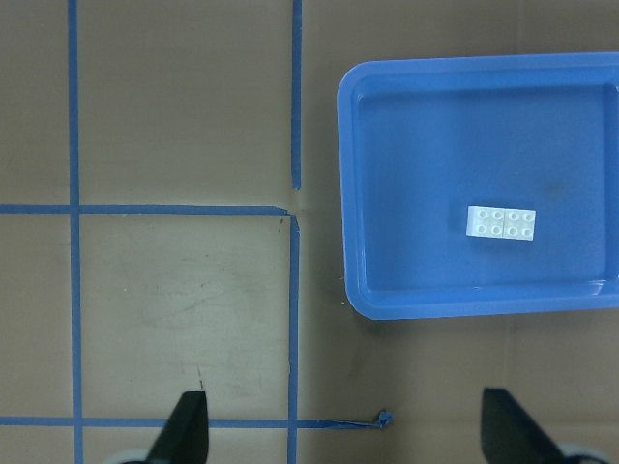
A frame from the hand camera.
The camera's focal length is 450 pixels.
what is distance of the spot at pixel (486, 393) to the camera
[A] 144 millimeters [B] 69 millimeters [C] 302 millimeters
A
Give me the range from the camera to the spot at pixel (122, 214).
[A] 1255 millimeters [B] 785 millimeters [C] 492 millimeters
C
Would the spot at pixel (478, 320) be more than 1200 millimeters from the camera in this shot?
[A] No [B] Yes
A
Estimate, in the real 3D scene, the distance from the spot at pixel (548, 40) to the spot at pixel (350, 442).
[A] 1299 millimeters [B] 307 millimeters [C] 496 millimeters [D] 803 millimeters
C
Give me the range from the camera to the spot at pixel (409, 17).
[A] 484 millimeters [B] 231 millimeters [C] 110 millimeters
A
How far is the spot at pixel (409, 17) to the spot at pixel (263, 272)?
[A] 147 millimeters [B] 68 millimeters [C] 319 millimeters
C
Report the depth value at the spot at pixel (548, 40).
[A] 1014 millimeters [B] 486 millimeters [C] 233 millimeters
B
What's the distance to the spot at pixel (263, 272) from the camera position?
[A] 497 millimeters [B] 276 millimeters
A
